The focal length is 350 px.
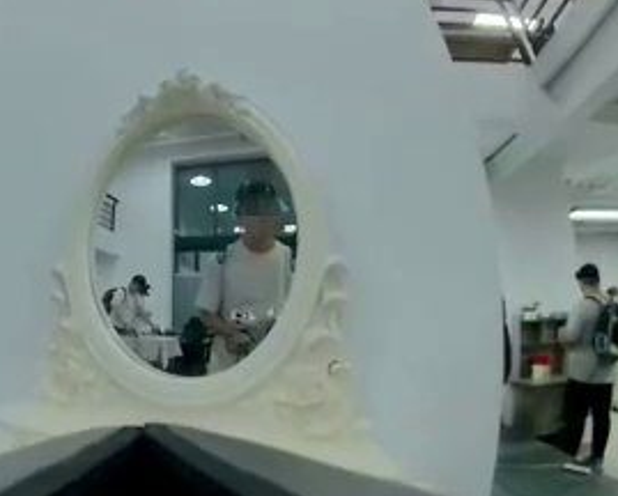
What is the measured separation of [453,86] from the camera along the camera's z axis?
822mm

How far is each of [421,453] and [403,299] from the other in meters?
0.297

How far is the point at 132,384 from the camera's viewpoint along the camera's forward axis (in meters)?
0.583

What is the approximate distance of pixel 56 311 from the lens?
607 mm

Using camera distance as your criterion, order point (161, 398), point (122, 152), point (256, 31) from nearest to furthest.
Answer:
1. point (161, 398)
2. point (122, 152)
3. point (256, 31)

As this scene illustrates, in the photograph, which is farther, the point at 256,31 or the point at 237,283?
the point at 256,31

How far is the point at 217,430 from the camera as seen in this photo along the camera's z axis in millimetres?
588

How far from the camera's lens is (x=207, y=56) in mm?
745

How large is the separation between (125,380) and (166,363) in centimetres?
9.0

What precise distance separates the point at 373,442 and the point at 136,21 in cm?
111.6

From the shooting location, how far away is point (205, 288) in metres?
0.668

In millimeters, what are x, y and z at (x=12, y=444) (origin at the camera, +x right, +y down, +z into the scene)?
(-510, 390, 428)

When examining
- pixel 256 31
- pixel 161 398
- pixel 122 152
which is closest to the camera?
pixel 161 398

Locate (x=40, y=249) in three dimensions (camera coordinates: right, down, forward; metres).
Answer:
(-0.600, 0.002, 0.626)

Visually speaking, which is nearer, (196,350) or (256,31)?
(196,350)

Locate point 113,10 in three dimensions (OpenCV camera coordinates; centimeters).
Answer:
(-48.2, -69.4, 75.8)

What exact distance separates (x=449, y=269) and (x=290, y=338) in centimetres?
34.4

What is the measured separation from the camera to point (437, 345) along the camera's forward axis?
0.704 metres

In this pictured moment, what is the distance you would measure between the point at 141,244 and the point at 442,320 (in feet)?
2.053

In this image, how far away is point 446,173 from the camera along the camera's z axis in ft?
2.529

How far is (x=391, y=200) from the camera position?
2.409 feet

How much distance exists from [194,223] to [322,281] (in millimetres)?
280

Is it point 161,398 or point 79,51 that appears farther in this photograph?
point 79,51
